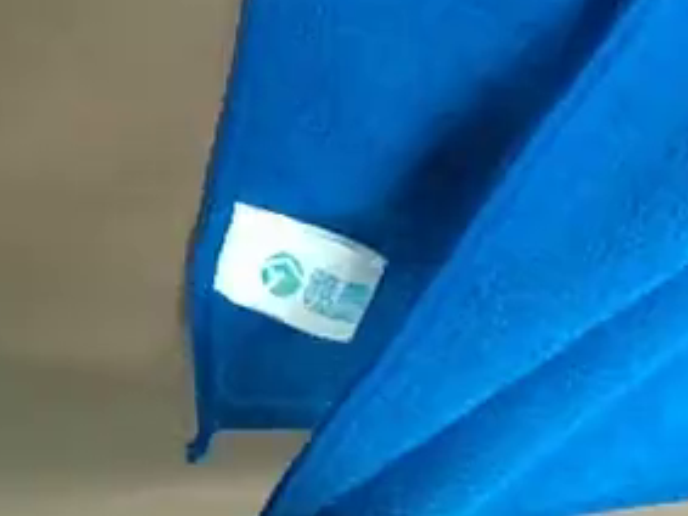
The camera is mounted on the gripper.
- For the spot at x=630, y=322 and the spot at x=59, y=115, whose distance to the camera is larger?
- the spot at x=630, y=322
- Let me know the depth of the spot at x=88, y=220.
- 18.7 centimetres
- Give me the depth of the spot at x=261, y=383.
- 20.6 centimetres
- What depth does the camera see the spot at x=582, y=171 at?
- 19.9 centimetres
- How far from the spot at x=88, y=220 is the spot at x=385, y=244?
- 6.1 centimetres
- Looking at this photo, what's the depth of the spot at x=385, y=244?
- 20.0 centimetres
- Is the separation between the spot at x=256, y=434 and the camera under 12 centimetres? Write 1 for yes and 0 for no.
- 0
